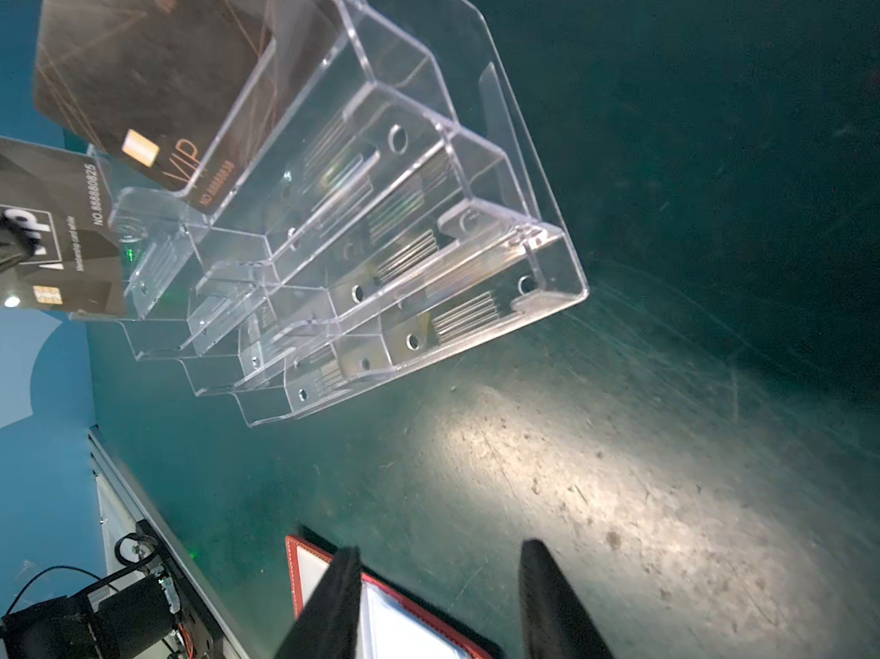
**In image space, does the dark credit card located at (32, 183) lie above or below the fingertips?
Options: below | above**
above

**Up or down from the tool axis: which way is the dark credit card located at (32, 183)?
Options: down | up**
up

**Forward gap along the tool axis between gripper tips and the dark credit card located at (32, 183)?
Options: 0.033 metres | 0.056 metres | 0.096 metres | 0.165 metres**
0.096 metres

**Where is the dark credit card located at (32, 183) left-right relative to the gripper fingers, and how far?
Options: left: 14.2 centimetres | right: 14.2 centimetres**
left: 14.2 centimetres

